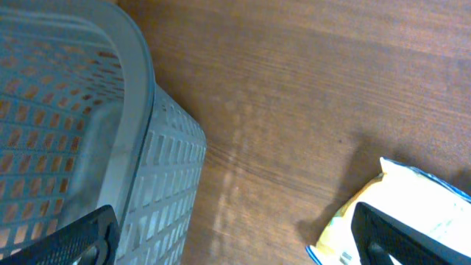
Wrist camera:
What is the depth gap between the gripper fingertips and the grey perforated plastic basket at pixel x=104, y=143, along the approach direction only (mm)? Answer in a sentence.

Counting only the direction the gripper points, the grey perforated plastic basket is ahead of the jaw tips by 311 mm.

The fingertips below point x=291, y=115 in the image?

Yes.

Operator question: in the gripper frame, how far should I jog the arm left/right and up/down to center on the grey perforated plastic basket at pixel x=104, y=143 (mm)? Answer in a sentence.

The sideways and vertical offset from the gripper's axis to the grey perforated plastic basket at pixel x=104, y=143 is 243 mm to the left and 136 mm down.

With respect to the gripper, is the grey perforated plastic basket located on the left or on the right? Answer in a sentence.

Compared with the jaws, the grey perforated plastic basket is off to the left.

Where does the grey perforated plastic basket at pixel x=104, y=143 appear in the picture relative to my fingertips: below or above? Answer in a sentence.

In the picture, the grey perforated plastic basket at pixel x=104, y=143 is above the fingertips.

